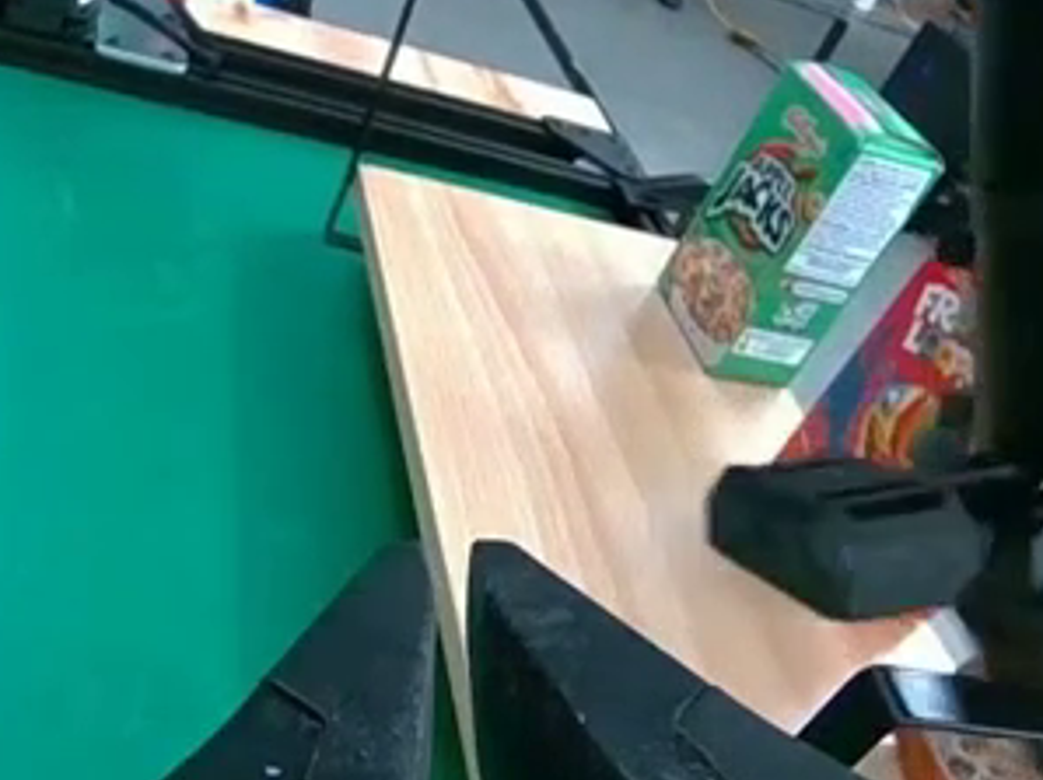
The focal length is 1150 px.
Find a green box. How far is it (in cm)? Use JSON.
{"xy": [824, 187], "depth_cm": 45.0}
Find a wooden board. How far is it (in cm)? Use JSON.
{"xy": [239, 19], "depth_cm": 72.7}
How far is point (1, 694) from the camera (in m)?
0.32
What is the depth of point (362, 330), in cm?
52.4
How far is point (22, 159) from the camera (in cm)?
54.1
